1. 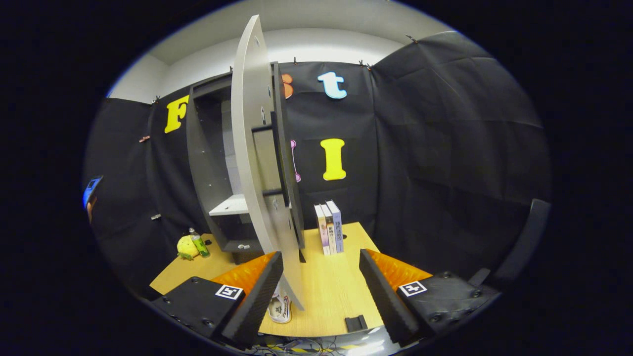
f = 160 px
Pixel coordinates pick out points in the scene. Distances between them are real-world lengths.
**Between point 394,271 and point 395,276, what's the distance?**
0.005 meters

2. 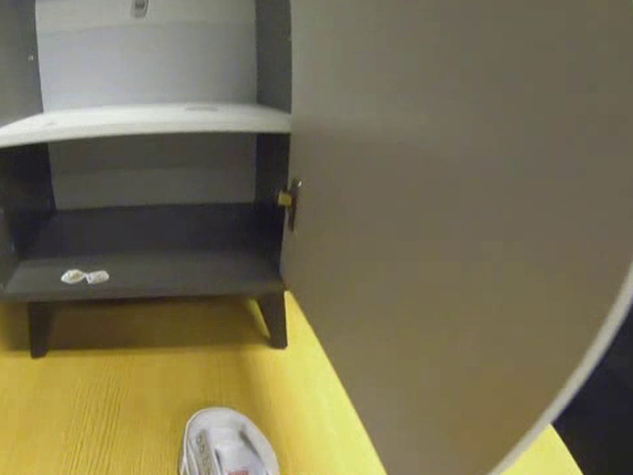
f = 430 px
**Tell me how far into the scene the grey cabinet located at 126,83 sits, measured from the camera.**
0.598 meters

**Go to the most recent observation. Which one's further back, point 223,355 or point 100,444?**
point 223,355

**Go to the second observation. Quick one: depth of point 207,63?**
0.630 meters

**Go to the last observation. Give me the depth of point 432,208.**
0.242 meters

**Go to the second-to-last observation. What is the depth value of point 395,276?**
0.084 meters

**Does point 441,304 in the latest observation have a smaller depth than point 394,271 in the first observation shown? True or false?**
false

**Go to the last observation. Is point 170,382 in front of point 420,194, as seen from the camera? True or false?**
false

